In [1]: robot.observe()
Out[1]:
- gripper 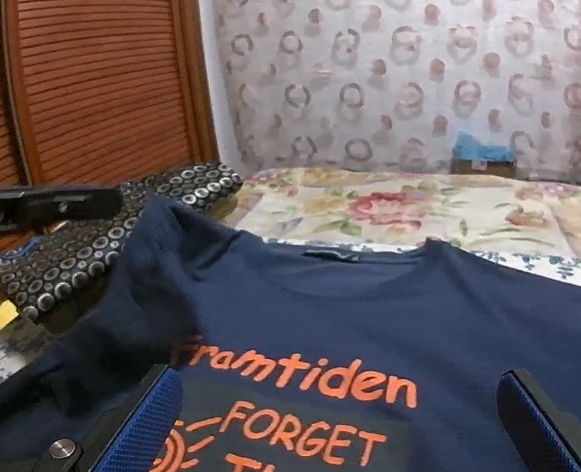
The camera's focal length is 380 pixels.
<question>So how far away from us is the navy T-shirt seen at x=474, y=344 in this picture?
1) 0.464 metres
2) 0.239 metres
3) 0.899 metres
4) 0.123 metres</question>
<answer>2</answer>
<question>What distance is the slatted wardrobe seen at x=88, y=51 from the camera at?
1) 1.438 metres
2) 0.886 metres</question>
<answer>2</answer>
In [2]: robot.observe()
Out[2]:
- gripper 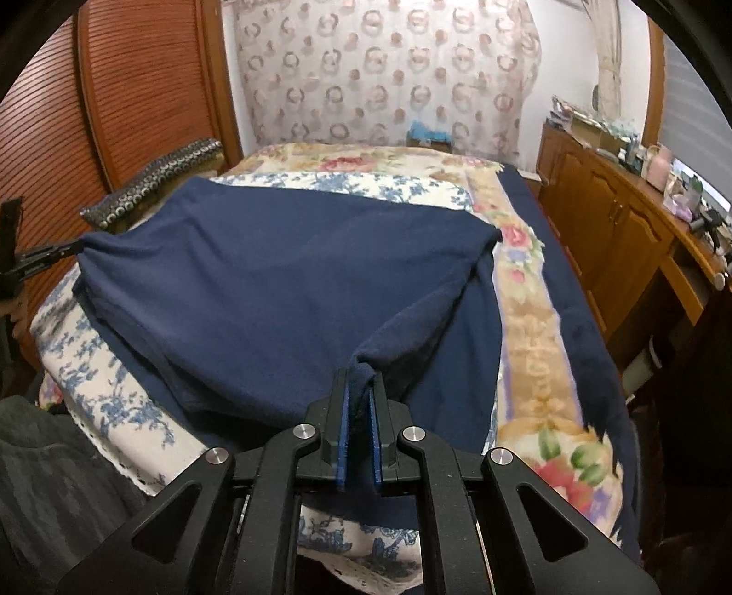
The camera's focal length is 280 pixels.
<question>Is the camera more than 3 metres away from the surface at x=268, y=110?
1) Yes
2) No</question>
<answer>2</answer>
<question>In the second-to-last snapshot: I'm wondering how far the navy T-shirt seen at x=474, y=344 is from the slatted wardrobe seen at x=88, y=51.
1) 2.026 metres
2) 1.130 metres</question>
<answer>2</answer>
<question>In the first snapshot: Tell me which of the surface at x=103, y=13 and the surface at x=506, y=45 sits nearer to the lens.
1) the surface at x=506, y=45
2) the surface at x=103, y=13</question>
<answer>2</answer>
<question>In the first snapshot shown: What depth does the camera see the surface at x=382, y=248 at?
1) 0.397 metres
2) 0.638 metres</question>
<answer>1</answer>
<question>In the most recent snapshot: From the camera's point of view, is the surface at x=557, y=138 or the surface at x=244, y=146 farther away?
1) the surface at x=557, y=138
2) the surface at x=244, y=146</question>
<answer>2</answer>
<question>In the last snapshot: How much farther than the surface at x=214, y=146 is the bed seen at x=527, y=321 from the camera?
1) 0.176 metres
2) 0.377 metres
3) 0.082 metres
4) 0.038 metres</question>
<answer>3</answer>
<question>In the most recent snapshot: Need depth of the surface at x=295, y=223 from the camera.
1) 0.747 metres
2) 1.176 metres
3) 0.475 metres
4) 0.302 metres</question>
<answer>4</answer>
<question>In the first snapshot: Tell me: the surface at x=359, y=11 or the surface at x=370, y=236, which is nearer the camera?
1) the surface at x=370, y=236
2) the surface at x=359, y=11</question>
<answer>1</answer>
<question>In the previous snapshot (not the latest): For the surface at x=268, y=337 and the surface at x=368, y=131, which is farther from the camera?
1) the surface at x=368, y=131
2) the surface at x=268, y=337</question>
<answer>1</answer>
